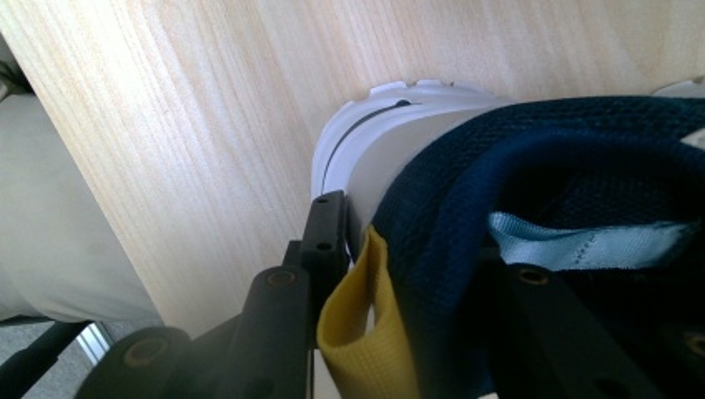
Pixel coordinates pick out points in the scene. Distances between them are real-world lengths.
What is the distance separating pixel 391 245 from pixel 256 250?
0.357 feet

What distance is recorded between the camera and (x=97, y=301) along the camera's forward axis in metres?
0.266

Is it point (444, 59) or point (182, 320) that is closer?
point (444, 59)

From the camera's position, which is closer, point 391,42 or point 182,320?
point 391,42

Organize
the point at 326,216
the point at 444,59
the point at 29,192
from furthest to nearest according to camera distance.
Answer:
the point at 29,192 → the point at 444,59 → the point at 326,216

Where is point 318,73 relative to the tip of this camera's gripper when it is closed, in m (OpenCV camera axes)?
(-0.022, -0.057, 0.034)

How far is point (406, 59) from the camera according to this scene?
141mm

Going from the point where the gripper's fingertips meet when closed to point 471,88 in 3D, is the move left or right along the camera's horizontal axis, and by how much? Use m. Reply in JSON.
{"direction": "right", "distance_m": 0.038}

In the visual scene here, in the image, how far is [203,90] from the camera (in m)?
0.152

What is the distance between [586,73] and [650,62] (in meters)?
0.022

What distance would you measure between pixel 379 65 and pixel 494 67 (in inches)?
1.75

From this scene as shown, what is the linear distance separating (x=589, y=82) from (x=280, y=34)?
122 mm

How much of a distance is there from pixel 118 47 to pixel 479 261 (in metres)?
0.165

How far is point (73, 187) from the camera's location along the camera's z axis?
0.254m

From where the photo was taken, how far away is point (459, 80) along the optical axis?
5.58 inches

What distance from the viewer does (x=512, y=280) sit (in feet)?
0.227

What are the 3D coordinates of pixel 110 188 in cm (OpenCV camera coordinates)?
(-11.4, -0.5, 16.9)

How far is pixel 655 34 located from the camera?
0.429 feet

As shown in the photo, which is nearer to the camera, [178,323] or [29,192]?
[178,323]

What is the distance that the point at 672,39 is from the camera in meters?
0.131

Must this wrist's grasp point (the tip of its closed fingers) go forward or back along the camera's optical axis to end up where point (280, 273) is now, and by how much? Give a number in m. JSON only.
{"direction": "back", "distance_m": 0.038}

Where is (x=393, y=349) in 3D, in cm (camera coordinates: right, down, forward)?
(0.7, 2.6, 6.1)

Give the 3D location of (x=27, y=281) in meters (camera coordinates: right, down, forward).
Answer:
(-0.236, 0.060, 0.262)

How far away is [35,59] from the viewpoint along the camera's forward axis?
156 millimetres

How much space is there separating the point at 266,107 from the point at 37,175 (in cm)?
21.9

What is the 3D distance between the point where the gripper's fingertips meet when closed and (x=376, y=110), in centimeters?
4.2

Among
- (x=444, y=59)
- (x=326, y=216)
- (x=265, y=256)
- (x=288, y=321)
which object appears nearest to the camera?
(x=288, y=321)
